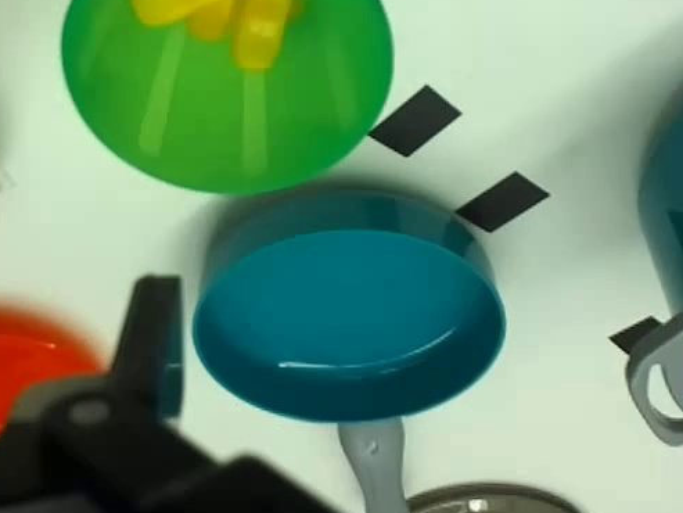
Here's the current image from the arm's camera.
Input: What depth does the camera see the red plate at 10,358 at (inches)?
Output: Approximately 16.4 in
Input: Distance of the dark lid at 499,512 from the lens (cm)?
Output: Approximately 51.3 cm
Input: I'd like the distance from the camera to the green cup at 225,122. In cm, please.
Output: Approximately 27.5 cm
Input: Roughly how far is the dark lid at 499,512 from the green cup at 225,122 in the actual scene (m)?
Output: Approximately 0.306 m
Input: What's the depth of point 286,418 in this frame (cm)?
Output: Approximately 46.4 cm
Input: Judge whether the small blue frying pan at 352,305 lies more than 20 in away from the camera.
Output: No
